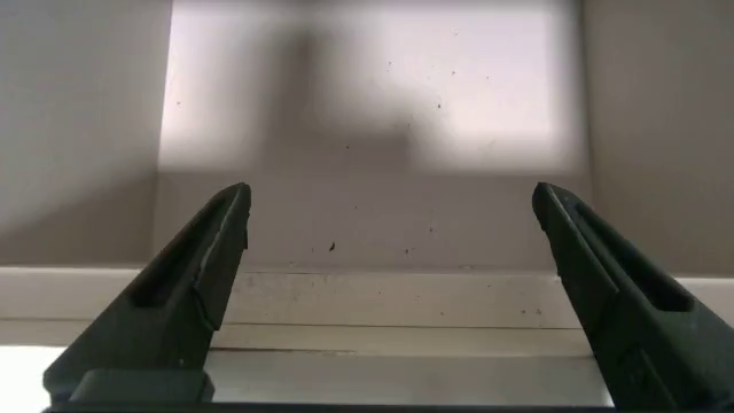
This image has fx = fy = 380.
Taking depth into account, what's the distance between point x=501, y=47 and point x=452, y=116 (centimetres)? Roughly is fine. The distance separating point x=501, y=47 and point x=452, y=116 is roughly 7 cm.
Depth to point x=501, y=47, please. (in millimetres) The z-distance from the camera to point x=501, y=47 is 288 mm.
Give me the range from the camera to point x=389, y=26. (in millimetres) Point x=389, y=26 is at a depth of 288 mm.
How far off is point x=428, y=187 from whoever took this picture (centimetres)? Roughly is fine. Point x=428, y=187 lies at roughly 27 cm from the camera.
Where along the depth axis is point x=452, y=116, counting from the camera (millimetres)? Relative to the camera, point x=452, y=116 sits at a depth of 279 mm.
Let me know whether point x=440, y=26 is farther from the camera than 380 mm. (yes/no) no
